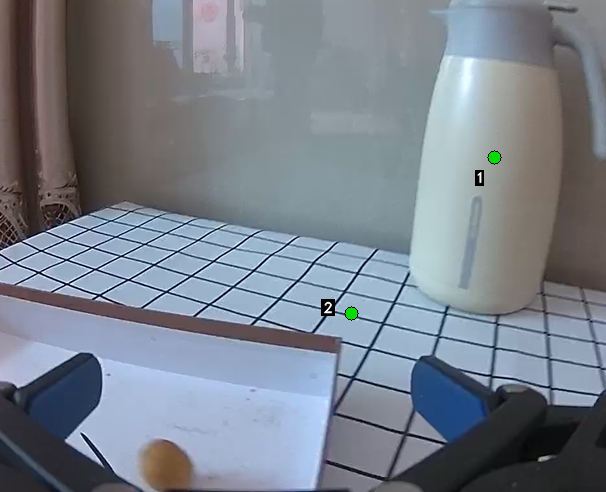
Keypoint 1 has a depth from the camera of 36.5 cm.
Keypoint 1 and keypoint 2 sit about 17.9 cm from each other.
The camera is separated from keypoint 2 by 41.1 cm.
